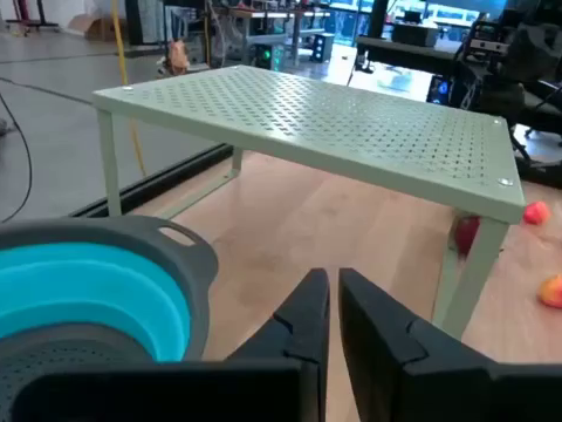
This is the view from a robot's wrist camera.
| true distance the point at [111, 239] to the point at [34, 60] (cm) | 489.7 |
| the point at [80, 267] depth estimate (cm) | 26.9 |
| estimated 3D distance, the point at [80, 267] to the point at [228, 284] (cm) | 12.6 |
